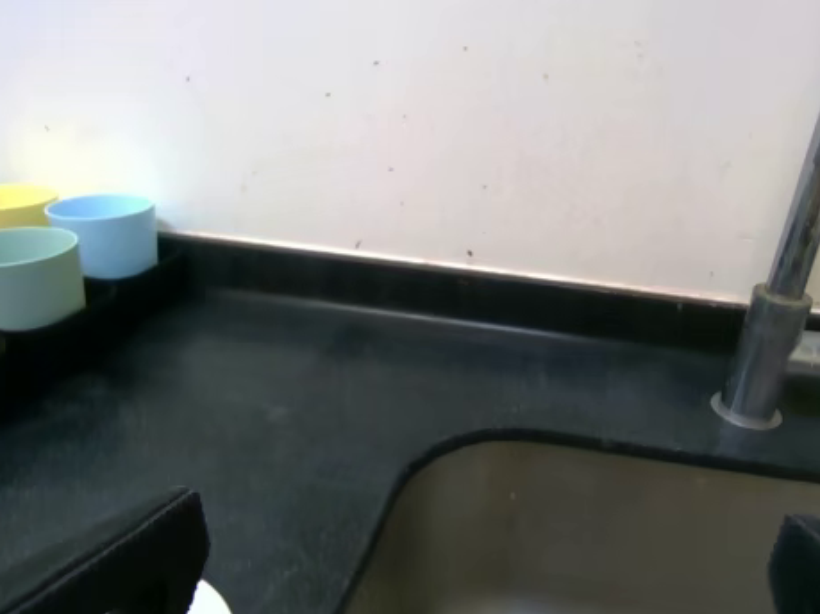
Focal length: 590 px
Question: From the fingertips, how far forward (along the gripper axis) is the faucet @ 811,234?
A) 52 centimetres
B) 197 centimetres
C) 26 centimetres
D) 101 centimetres
Answer: C

Question: L/R offset to the faucet @ 811,234 from the tips?
A) right 19 centimetres
B) left 19 centimetres
Answer: A

